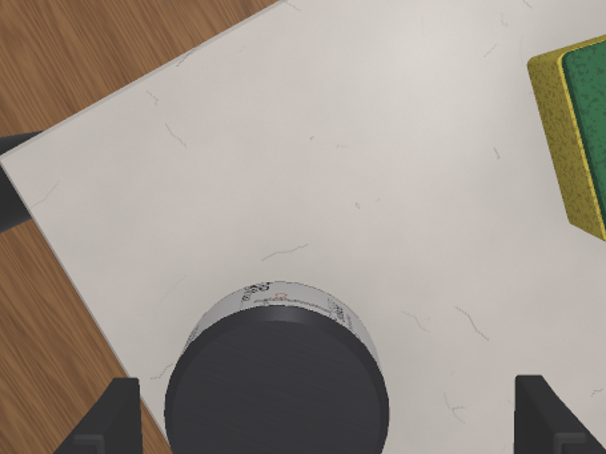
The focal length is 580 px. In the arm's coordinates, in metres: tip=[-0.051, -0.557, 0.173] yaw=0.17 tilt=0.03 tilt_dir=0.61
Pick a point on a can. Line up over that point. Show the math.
Can: pixel (277, 402)
Spot straight below the gripper: (315, 245)
Offset right in the picture ~ -0.016 m
Offset up in the picture ~ -0.049 m
Picture right, in the arm's axes = (cos(yaw), sin(yaw)) = (cos(0.17), sin(0.17)) = (0.986, 0.169)
Picture up, in the arm's axes = (-sin(yaw), cos(yaw)) = (-0.169, 0.986)
Move = offset right * picture right + offset up * picture up = -0.016 * (0.986, 0.169) + (-0.049) * (-0.169, 0.986) = (-0.007, -0.051) m
Target = tip + move = (-0.051, -0.557) + (-0.007, -0.051) = (-0.058, -0.608) m
Length of the move = sqrt((-0.007)**2 + (-0.051)**2) = 0.051 m
Lined up before the move (within 0.02 m)? 0.051 >= 0.02, so no
